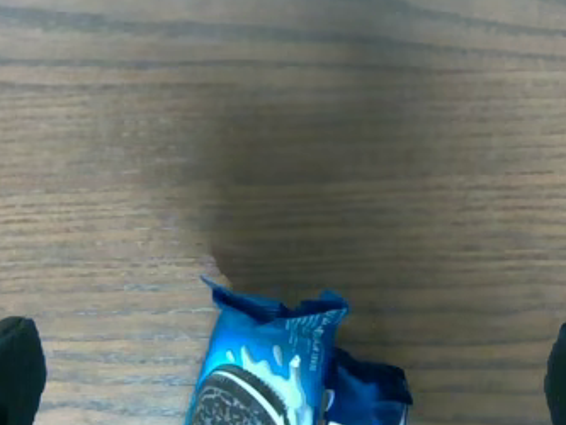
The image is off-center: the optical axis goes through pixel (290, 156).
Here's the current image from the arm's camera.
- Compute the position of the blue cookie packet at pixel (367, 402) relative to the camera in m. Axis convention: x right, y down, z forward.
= (0.027, 0.087, 0.195)
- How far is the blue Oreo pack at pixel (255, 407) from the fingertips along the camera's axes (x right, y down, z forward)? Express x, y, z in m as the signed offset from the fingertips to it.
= (-0.011, 0.047, 0.081)
